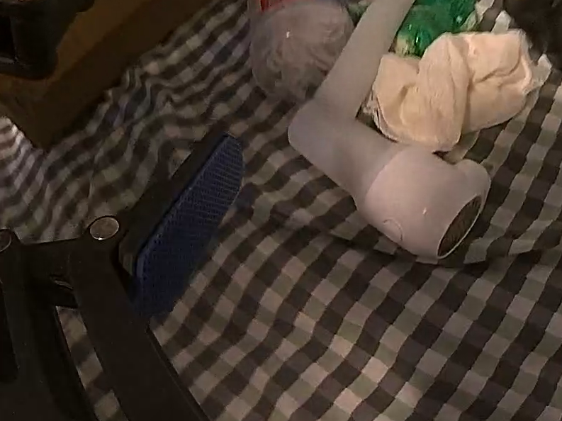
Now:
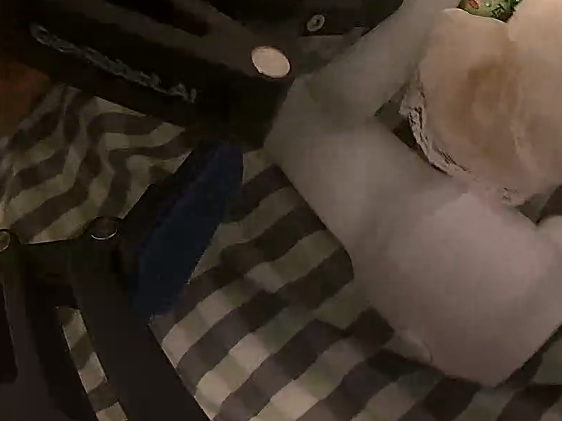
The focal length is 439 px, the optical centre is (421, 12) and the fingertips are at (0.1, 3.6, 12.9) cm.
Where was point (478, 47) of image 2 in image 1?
[404, 74]
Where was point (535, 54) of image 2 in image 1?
[436, 76]
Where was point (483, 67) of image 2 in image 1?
[408, 85]
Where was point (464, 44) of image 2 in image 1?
[396, 73]
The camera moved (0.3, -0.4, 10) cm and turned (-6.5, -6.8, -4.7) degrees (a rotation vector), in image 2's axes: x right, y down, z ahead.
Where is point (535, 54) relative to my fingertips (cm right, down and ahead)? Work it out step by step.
Match in image 1: (436, 76)
Lens distortion: too large to triangulate
Estimated depth ≈ 11.0 cm
Right of the camera = (x − centre x) × depth ÷ focal length = (535 − 421) × 11.0 ÷ 439 = 2.9 cm
Down from the camera = (y − centre y) × depth ÷ focal length = (54 − 12) × 11.0 ÷ 439 = 1.1 cm
From the fingertips = (right, down, depth) − fingertips = (2.9, 1.1, 11.0) − (0.1, 3.6, 12.9) = (2.8, -2.5, -1.9) cm
Between the fingers? no
